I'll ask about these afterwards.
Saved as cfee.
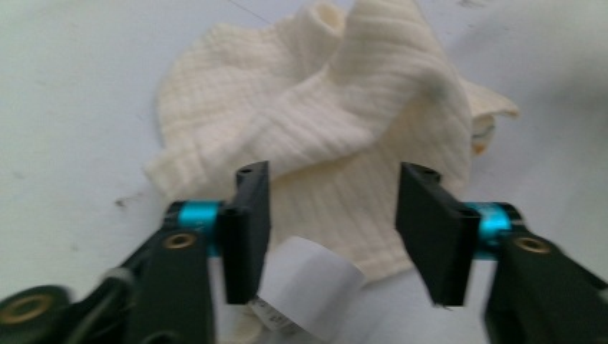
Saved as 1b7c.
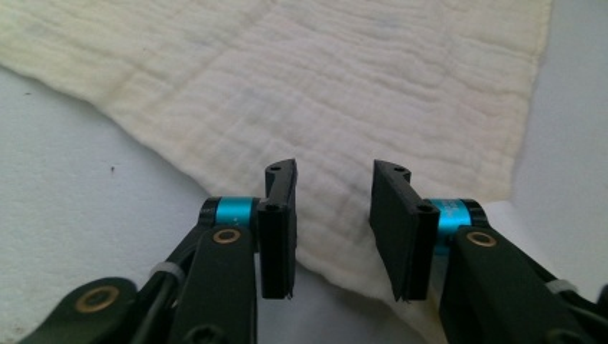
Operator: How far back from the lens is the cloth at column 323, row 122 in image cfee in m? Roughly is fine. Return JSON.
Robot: {"result_m": 0.12}
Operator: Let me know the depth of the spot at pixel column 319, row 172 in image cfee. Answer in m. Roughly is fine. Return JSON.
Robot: {"result_m": 0.15}
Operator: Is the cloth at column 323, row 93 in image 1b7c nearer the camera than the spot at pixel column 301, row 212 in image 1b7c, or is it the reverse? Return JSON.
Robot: {"result": "spot at pixel column 301, row 212 in image 1b7c"}
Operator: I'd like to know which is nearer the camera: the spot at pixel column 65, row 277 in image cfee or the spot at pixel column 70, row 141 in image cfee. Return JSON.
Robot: {"result": "spot at pixel column 65, row 277 in image cfee"}
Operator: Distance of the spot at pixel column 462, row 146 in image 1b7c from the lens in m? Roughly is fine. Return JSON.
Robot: {"result_m": 0.13}
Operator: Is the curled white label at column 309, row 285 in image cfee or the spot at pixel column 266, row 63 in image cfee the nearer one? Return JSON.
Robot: {"result": "curled white label at column 309, row 285 in image cfee"}
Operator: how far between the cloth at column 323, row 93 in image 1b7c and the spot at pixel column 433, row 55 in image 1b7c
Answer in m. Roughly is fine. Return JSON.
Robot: {"result_m": 0.06}
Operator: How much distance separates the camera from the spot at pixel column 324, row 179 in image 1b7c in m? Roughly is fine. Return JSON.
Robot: {"result_m": 0.12}
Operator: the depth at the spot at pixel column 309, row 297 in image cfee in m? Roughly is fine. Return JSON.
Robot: {"result_m": 0.13}
